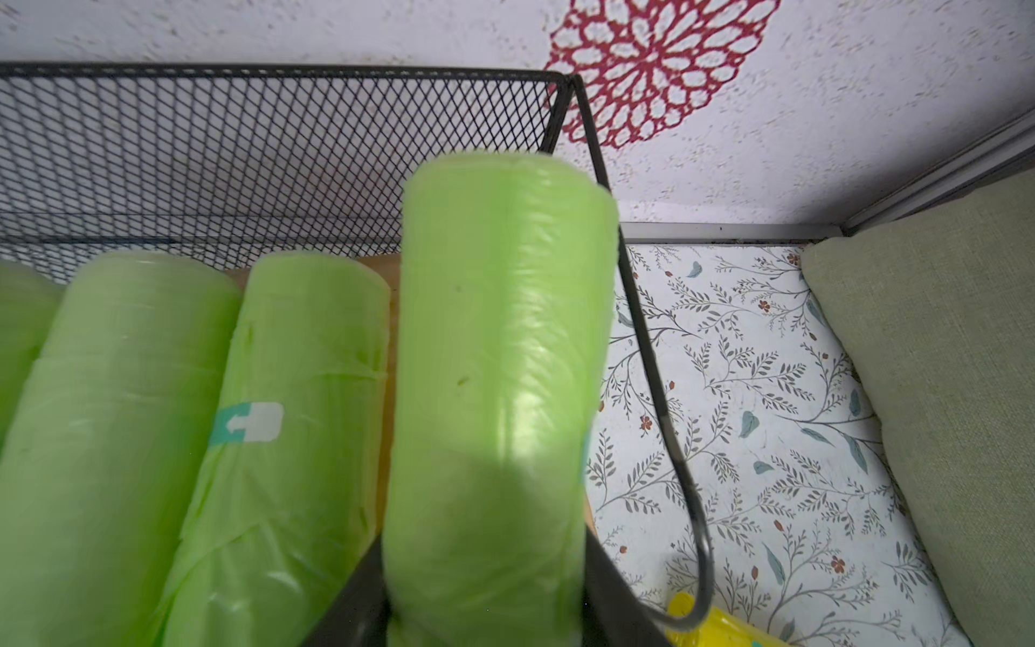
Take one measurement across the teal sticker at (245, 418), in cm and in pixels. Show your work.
True size ≈ 1.0 cm
Endpoints: (244, 403), (247, 442)
Apparent size = √((247 - 244)² + (442 - 403)²) = 39 px
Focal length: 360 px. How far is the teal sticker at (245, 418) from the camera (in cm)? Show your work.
Distance = focal length × true size / apparent size = 360 × 1.0 / 39 = 9.2 cm
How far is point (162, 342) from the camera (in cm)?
11.0
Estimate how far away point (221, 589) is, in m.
0.087
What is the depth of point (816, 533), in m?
0.335
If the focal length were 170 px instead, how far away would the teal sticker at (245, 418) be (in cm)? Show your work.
Distance = focal length × true size / apparent size = 170 × 1.0 / 39 = 4.4 cm
